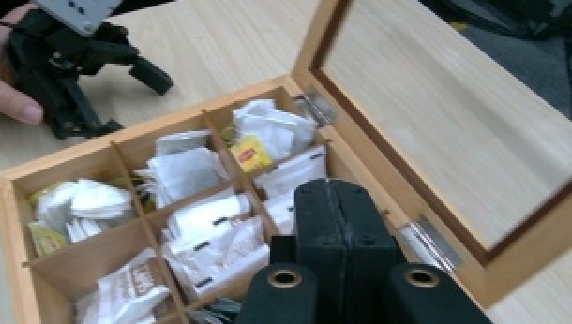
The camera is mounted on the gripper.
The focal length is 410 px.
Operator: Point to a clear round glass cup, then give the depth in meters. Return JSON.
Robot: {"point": null, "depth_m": null}
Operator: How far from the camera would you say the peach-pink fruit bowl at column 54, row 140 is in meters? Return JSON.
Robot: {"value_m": null}
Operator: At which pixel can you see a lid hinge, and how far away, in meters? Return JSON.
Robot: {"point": [430, 242], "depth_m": 0.250}
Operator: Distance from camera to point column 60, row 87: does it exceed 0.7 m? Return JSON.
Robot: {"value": false}
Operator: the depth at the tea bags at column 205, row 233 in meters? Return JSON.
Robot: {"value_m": 0.264}
